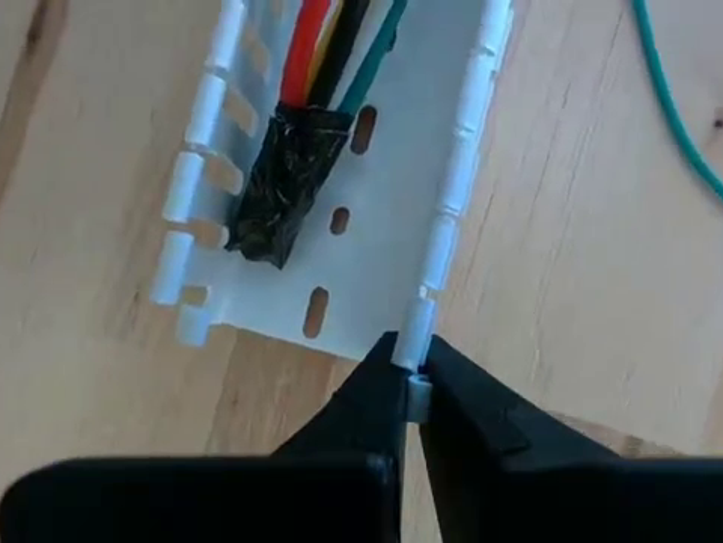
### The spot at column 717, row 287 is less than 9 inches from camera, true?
Yes.

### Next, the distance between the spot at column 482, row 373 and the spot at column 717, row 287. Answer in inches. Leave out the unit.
3.6

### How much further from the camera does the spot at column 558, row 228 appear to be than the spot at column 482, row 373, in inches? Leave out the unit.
2.0

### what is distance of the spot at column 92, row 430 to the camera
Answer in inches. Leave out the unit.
5.6

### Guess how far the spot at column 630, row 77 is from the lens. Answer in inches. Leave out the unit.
5.3

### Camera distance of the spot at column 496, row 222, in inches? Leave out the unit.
5.4

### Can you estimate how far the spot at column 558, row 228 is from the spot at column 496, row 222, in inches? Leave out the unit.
0.7

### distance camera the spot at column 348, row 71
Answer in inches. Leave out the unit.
5.3

